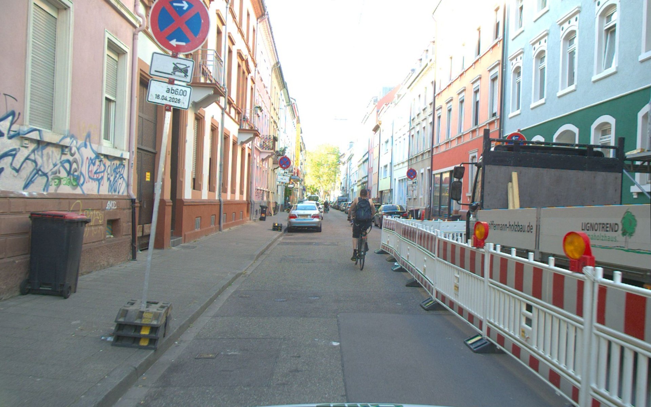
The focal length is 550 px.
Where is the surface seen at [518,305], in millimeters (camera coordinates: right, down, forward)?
(1782, 950, 5188)

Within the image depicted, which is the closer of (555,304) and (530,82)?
(555,304)

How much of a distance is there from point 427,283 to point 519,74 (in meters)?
16.7

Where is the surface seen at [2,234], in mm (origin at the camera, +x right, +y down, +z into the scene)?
(-3933, 391, 6554)

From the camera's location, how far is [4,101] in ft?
21.6

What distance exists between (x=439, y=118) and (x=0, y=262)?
33426mm

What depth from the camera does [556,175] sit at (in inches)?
364

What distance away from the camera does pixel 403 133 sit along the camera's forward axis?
2011 inches

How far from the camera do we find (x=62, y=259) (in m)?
6.95

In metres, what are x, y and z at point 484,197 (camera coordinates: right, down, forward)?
(2.67, -0.05, 9.49)

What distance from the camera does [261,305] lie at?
313 inches

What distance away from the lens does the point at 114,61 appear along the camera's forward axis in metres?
10.5

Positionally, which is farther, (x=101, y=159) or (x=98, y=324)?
(x=101, y=159)

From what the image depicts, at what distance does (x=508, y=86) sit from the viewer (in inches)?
933

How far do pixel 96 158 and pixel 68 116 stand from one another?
1.28 metres

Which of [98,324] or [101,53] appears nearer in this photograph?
[98,324]

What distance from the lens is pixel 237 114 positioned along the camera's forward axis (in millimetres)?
25567

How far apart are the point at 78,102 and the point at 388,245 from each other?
31.3 feet

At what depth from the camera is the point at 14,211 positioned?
6759 mm

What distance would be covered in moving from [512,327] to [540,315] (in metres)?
0.81

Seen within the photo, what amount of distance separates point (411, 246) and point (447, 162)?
2379cm

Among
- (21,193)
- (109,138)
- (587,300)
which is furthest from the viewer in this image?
(109,138)

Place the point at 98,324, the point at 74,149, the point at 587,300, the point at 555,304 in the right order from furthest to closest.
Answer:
1. the point at 74,149
2. the point at 98,324
3. the point at 555,304
4. the point at 587,300
